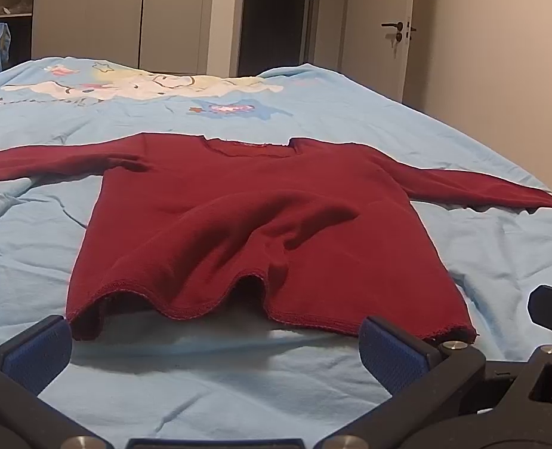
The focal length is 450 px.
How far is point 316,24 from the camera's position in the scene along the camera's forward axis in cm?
419.9

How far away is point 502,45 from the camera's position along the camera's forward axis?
79.37 inches

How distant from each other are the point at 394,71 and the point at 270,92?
1.372m

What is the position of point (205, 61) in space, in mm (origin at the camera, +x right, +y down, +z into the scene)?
(-499, -1191, 3108)

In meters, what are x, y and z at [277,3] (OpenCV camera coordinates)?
(0.069, -2.348, 4.395)

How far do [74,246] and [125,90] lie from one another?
1.163 metres

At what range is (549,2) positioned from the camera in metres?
1.625

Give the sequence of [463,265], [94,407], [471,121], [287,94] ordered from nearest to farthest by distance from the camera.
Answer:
[94,407] < [463,265] < [287,94] < [471,121]

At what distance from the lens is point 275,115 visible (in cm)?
106.8

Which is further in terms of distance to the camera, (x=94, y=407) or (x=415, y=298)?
(x=415, y=298)

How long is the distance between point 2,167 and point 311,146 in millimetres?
504

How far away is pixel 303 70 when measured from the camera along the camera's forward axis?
6.198 feet

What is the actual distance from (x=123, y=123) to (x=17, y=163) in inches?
15.45

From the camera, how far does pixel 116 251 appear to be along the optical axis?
14.70 inches

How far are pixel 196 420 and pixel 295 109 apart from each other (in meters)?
1.049

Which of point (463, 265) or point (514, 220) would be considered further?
point (514, 220)

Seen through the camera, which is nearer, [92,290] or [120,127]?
[92,290]

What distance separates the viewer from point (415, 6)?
9.353 feet

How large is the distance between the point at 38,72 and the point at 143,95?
2.148 feet

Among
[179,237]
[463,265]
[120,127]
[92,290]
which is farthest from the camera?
[120,127]

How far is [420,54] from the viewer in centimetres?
284.3

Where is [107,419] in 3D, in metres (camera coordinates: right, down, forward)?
(-0.094, 0.113, 0.227)

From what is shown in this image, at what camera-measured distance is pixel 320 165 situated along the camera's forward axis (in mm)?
627
